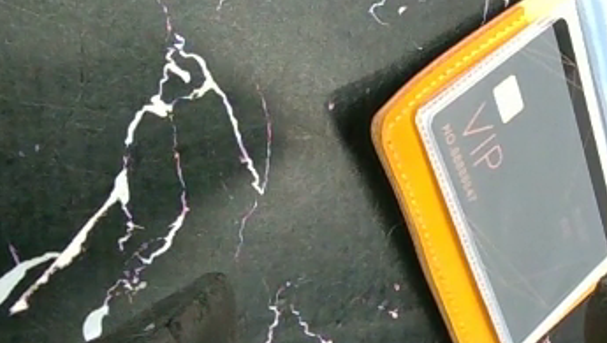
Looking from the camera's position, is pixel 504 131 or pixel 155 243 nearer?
pixel 155 243

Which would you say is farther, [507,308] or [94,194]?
[507,308]

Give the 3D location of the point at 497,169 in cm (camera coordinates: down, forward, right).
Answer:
(0.0, 20.3, 5.3)

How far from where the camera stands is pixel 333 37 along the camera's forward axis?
18.1 cm

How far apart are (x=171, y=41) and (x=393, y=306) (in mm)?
97

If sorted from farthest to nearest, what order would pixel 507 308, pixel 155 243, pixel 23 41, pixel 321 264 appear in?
pixel 507 308 → pixel 321 264 → pixel 155 243 → pixel 23 41

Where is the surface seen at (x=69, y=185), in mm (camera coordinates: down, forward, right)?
(3, 164, -47)

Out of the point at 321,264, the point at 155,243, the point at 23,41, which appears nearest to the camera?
the point at 23,41

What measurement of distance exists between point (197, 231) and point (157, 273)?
0.013 meters

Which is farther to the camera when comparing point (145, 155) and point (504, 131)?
point (504, 131)

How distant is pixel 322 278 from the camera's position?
0.200 m

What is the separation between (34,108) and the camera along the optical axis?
0.157 m

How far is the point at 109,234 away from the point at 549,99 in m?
0.120

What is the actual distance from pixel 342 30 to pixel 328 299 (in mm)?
70

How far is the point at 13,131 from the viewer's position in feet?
0.514

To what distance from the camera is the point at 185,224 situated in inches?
7.00

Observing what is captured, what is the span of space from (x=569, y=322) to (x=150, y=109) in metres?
0.164

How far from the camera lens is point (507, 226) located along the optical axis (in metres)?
0.211

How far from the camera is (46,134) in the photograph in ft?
0.523

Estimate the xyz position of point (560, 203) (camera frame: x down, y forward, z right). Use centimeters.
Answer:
(0.9, 21.9, 7.7)

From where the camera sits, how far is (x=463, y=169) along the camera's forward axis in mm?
197

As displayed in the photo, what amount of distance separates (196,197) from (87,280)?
2.9 centimetres

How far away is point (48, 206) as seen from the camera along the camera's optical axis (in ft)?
0.537
